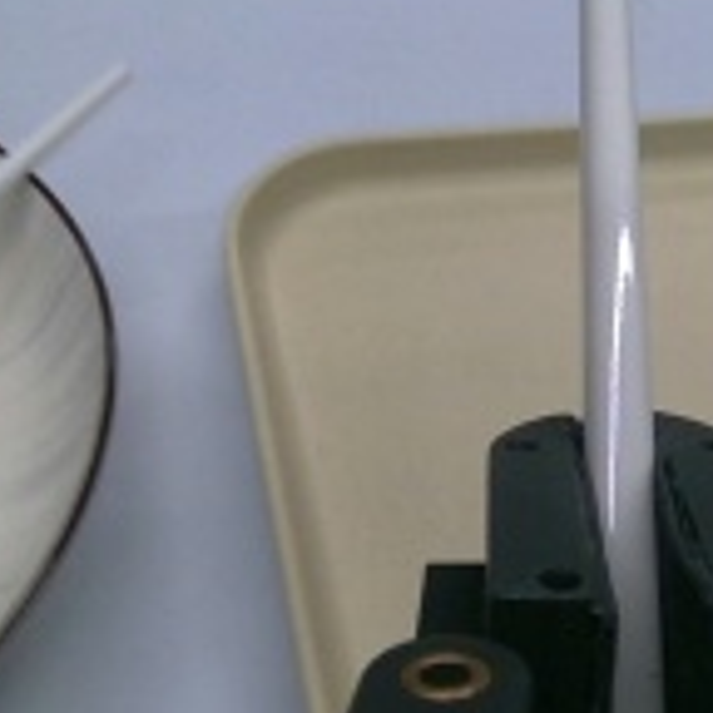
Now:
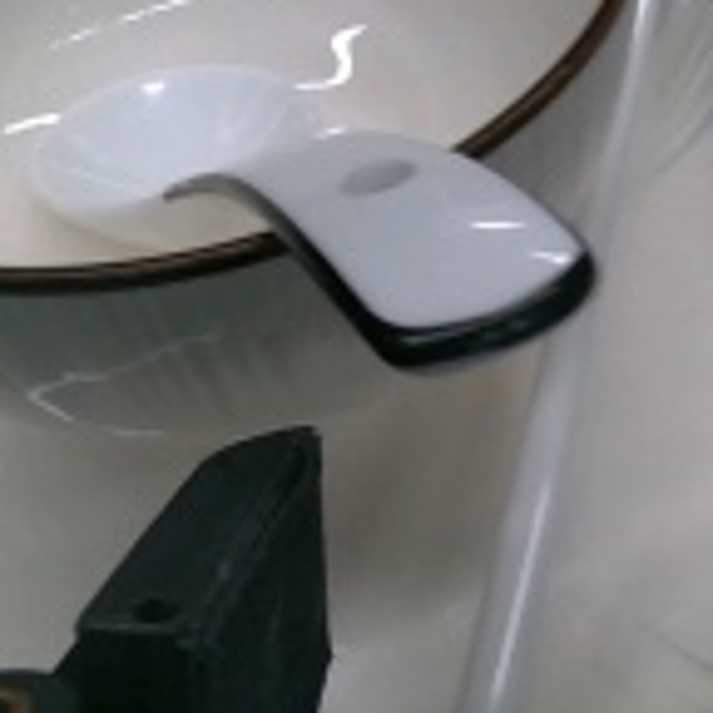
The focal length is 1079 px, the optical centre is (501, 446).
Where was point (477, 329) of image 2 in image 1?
moved
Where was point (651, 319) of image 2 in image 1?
out of view
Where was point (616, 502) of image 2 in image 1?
out of view
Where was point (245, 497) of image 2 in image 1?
on the gripper
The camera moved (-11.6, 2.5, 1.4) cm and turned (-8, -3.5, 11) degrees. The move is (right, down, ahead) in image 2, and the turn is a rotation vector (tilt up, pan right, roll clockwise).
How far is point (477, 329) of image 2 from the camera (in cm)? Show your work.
Match in image 1: it moved, so can't triangulate
Depth ≈ 7.1 cm
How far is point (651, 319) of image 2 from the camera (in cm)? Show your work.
Match in image 1: out of view, so can't triangulate
Depth ≈ 17.3 cm
